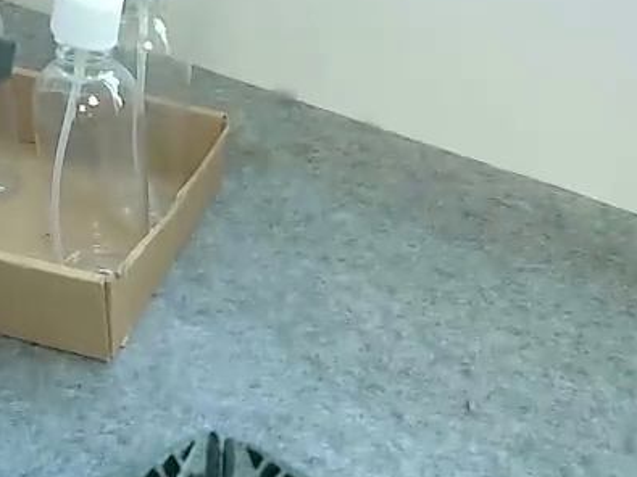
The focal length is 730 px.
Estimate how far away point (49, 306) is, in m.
0.271
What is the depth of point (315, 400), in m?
0.282
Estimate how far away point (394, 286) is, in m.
0.343
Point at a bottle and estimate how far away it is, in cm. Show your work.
Pixel: (87, 105)
Edges: (34, 102), (137, 95)
Size in the image = sqrt((137 - 34)**2 + (102 - 95)**2) = 103 px
True size ~ 3.8 cm
Depth = focal length * true size / size in the image = 730 * 3.8 / 103 = 26.9 cm
